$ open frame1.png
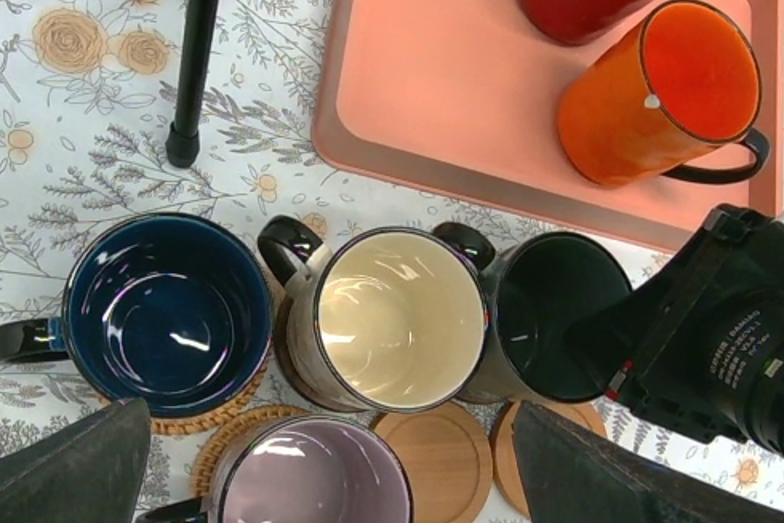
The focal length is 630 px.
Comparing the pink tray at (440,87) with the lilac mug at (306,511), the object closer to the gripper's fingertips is the lilac mug.
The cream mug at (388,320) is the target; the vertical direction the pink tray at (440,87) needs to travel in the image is down.
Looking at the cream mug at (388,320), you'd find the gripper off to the left in this shot.
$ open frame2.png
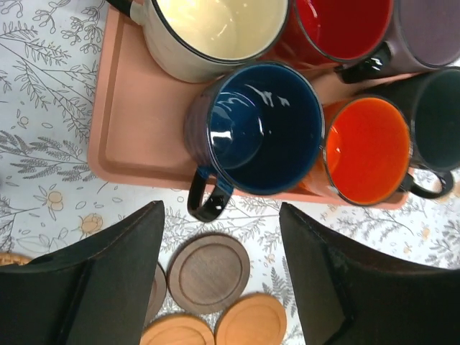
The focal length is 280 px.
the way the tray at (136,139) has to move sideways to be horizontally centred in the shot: right.
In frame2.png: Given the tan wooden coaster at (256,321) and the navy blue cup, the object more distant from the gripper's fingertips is the tan wooden coaster.
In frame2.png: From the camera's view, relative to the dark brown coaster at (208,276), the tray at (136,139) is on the left.
